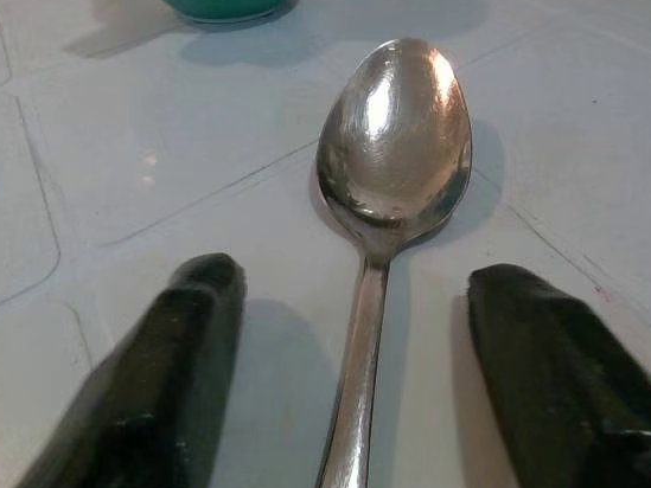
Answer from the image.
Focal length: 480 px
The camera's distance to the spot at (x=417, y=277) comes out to 11.6 cm.
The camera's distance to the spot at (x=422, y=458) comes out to 8.7 cm.
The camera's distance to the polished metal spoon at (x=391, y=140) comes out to 12.6 cm.
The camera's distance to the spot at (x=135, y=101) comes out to 17.0 cm.
